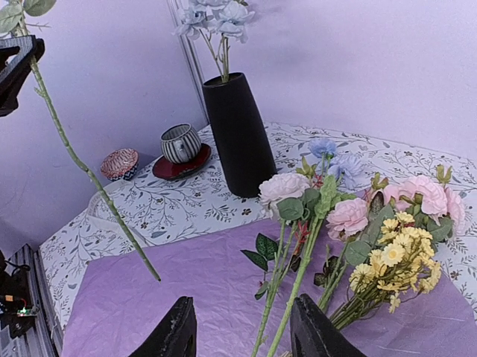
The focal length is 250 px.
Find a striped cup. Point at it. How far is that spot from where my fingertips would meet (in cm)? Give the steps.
Where the fingertips would meet: pixel (243, 306), depth ≈ 9.3 cm
Striped cup: pixel (181, 144), depth ≈ 55.9 cm
Forward = object depth − fingertip depth = 55.9 − 9.3 = 46.6 cm
Right of the fingertips ≈ -13.3 cm
Down from the fingertips ≈ -12.6 cm
Straight-line distance = √(forward² + right² + down²) = √(46.6² + (-13.3)² + (-12.6)²) = 50.1 cm
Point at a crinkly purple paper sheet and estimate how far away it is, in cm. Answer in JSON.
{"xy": [120, 305], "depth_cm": 32.3}
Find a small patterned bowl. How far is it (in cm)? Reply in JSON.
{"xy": [120, 165], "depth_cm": 64.7}
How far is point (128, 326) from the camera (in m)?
0.29
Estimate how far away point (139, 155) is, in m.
0.72
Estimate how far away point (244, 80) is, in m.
0.37
